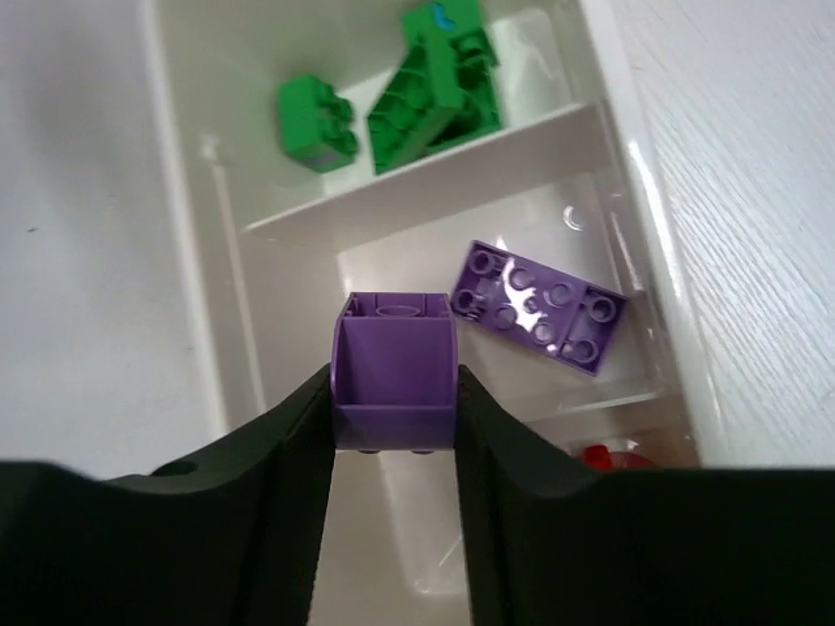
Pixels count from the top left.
[request] Which side of the purple brick near (x=555, y=313), right or left, should a spoon go if it must sit between the purple brick near (x=555, y=313) and the green lego near (x=315, y=118) in the picture?
[reply] left
[request] Once the image is turned upside down by a half-turn rotation, is the green lego near (x=315, y=118) on the left or right of the purple brick near (x=555, y=313)?
[reply] right
